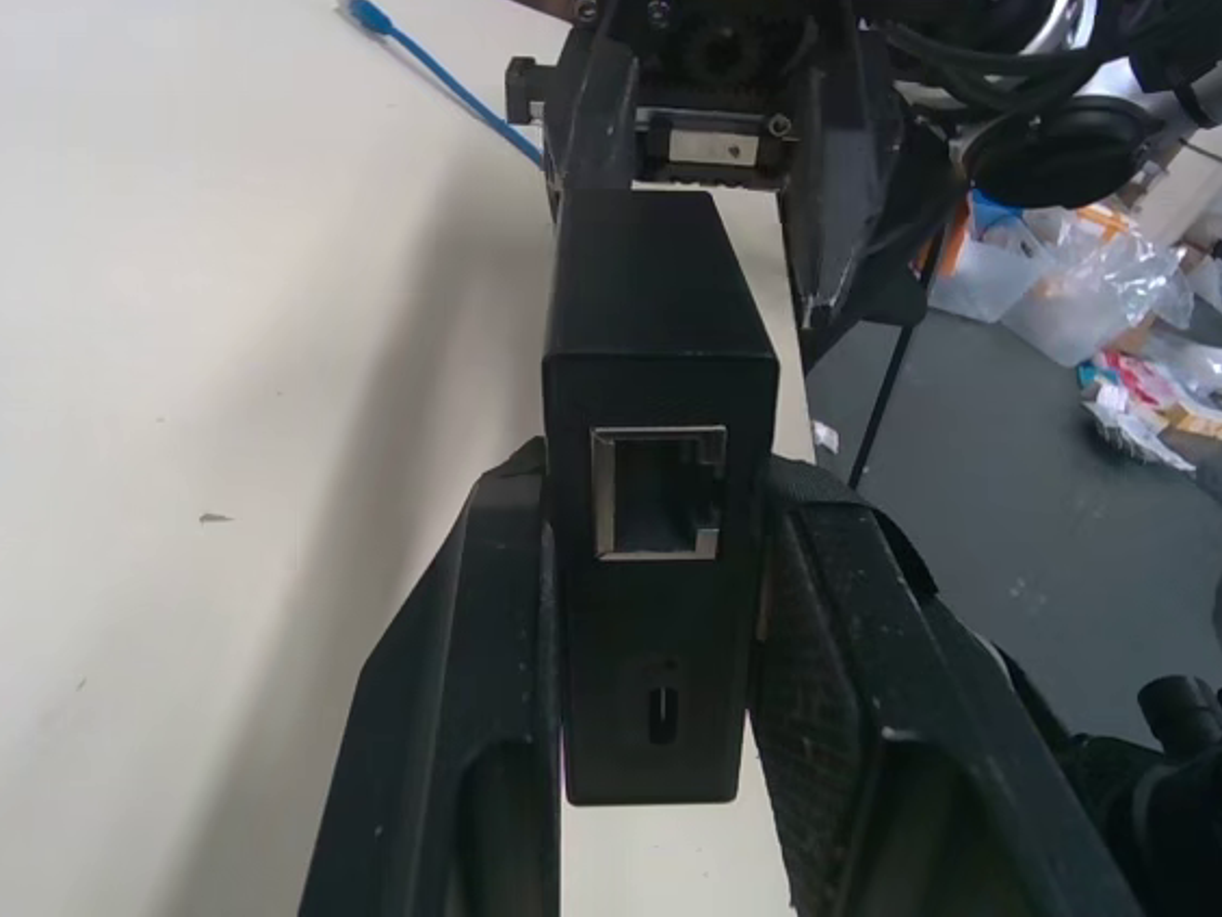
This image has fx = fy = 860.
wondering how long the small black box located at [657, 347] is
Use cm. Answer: I'd say 7.3 centimeters.
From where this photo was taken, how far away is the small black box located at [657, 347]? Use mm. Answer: About 75 millimeters from the camera.
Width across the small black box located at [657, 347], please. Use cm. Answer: About 1.9 centimeters, judging by the image.
